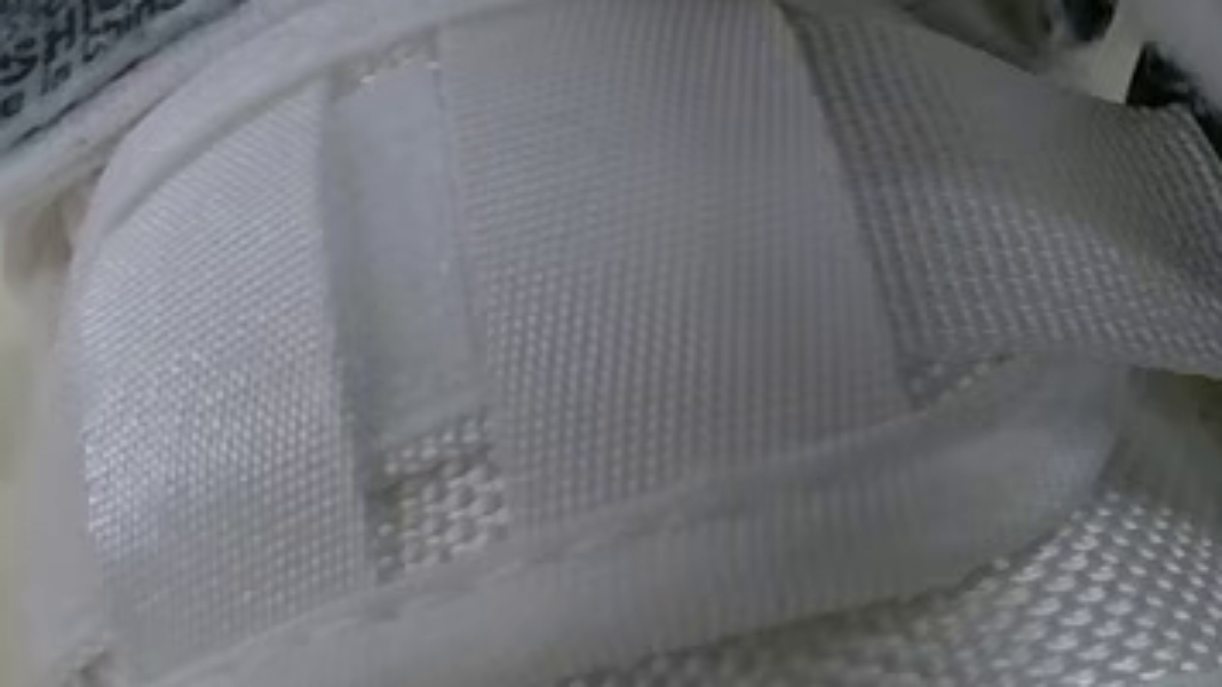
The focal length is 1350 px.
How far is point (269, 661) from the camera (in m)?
0.064
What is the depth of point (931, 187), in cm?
6.8
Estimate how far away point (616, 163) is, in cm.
6.8
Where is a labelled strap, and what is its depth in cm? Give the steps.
Position in the image: (674, 276)
Edge pixels: (471, 283), (843, 187)
Apparent size = sqrt((843 - 471)^2 + (283 - 187)^2) = 384 px
Real size: about 1.9 cm
Depth = focal length * real size / apparent size = 1350 * 1.9 / 384 = 6.7 cm
